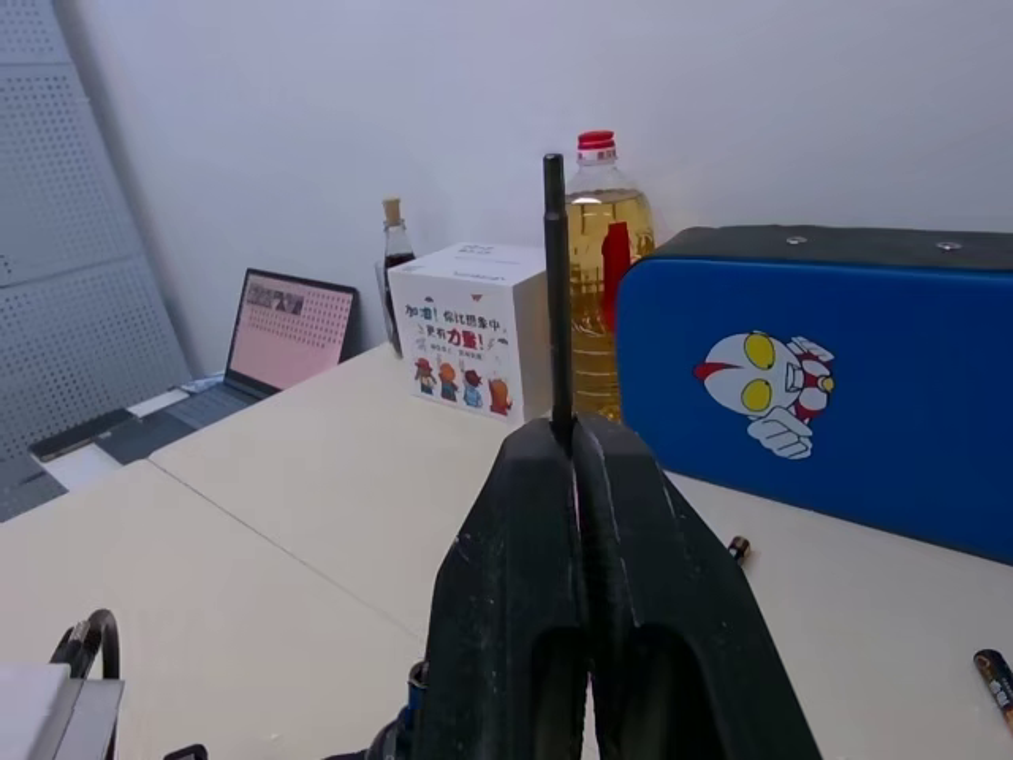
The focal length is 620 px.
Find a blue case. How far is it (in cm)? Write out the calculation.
Pixel: (814, 368)
Edge pixels: (813, 508), (820, 228)
Span in pixels = √((820 - 813)² + (508 - 228)²) = 280 px
True span ≈ 19.9 cm
Distance = focal length · true span / span in pixels = 620 · 19.9 / 280 = 44.1 cm
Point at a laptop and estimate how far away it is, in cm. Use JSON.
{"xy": [290, 331], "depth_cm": 106.2}
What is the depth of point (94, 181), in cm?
129.7
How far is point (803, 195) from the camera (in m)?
0.484
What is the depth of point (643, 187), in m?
0.565
